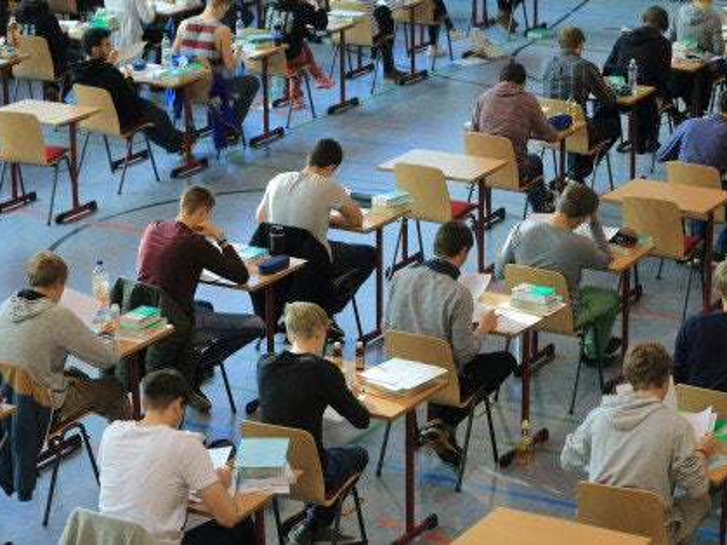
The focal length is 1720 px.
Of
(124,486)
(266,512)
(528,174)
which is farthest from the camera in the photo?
(528,174)

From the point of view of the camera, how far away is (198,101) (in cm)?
1470

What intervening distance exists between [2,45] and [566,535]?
1008 cm

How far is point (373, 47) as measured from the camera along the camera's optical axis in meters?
17.6

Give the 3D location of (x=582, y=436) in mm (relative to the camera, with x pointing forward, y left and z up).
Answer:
(7386, -941, -706)

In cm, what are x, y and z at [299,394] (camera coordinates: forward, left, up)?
(774, 29, -55)

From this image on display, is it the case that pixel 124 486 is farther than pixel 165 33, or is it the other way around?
pixel 165 33

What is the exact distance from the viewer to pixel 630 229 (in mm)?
10502

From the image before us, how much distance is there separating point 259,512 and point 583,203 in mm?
3273

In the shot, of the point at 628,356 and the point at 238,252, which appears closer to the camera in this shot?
the point at 628,356

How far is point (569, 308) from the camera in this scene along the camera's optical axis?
972cm

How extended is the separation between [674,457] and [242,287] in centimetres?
336

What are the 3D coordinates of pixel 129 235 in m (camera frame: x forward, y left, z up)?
(12.95, 1.76, 0.28)

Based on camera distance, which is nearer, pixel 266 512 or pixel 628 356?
pixel 628 356

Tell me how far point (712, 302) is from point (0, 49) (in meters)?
7.07

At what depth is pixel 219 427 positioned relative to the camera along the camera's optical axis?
32.1 ft

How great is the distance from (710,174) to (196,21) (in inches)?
203

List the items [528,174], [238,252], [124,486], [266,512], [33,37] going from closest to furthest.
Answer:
[124,486] → [266,512] → [238,252] → [528,174] → [33,37]

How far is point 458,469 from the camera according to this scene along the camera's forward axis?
29.9 feet

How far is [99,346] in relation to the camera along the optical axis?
27.9 feet

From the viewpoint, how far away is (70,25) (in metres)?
16.3

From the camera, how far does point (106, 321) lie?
9.05 m

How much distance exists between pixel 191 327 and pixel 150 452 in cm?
255
